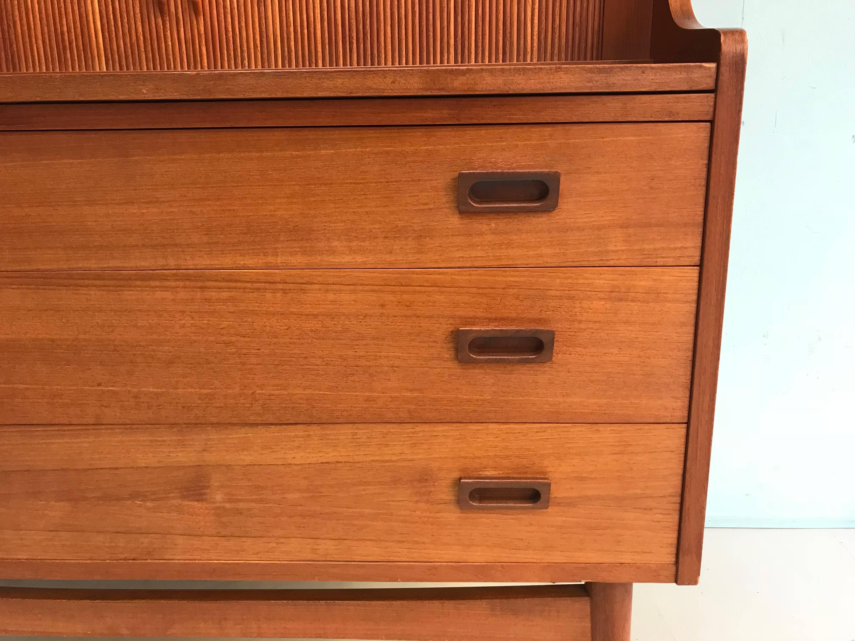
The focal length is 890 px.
Give me the range from the camera to the oval handle cutout located at column 508, row 191. Measure in m. Reply in plain English. -> Along the camera's viewing axis, the oval handle cutout located at column 508, row 191 is 0.899 metres out.
How far does the oval handle cutout located at column 508, row 191 extend at its longest (m)? Reply in plain English. -> At full length, the oval handle cutout located at column 508, row 191 measures close to 0.100 metres.
